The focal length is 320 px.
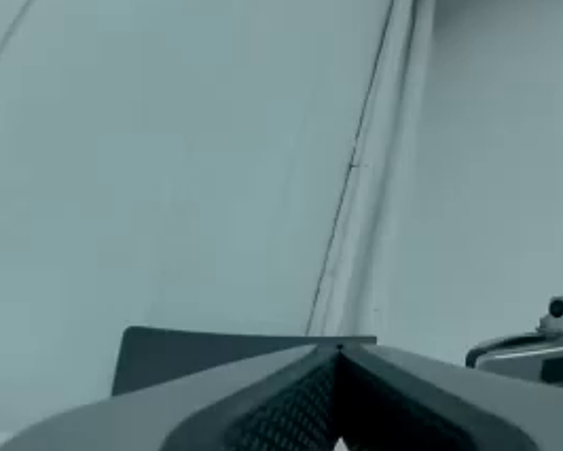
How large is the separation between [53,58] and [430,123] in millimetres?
1304

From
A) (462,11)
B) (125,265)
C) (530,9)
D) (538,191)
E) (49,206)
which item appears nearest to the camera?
(49,206)

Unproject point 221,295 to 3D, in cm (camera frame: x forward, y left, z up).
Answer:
(82.3, 15.5, -17.9)

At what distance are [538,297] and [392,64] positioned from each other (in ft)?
3.302

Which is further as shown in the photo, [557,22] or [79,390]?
[557,22]

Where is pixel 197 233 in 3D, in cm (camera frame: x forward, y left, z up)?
(76.9, 20.0, -2.1)

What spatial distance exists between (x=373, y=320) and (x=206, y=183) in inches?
28.11

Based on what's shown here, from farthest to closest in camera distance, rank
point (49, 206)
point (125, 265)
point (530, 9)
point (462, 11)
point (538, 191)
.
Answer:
point (462, 11) → point (530, 9) → point (538, 191) → point (125, 265) → point (49, 206)

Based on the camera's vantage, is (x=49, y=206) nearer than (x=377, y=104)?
Yes

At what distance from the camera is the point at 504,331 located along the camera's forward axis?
2.723ft

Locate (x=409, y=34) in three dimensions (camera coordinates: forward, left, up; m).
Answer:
(1.336, -0.618, 0.951)

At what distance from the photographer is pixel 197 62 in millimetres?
713

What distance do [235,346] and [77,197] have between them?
0.442 m

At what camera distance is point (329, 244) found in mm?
1065

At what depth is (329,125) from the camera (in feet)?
3.347

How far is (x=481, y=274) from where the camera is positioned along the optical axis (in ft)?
3.051

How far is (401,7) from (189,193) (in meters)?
1.231

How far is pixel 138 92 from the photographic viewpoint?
0.639 metres

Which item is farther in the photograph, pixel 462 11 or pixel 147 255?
pixel 462 11

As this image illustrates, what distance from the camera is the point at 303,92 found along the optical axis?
3.071 ft

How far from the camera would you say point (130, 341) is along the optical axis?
22.17 inches

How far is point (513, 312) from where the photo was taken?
0.826m

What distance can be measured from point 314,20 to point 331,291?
88.9 centimetres
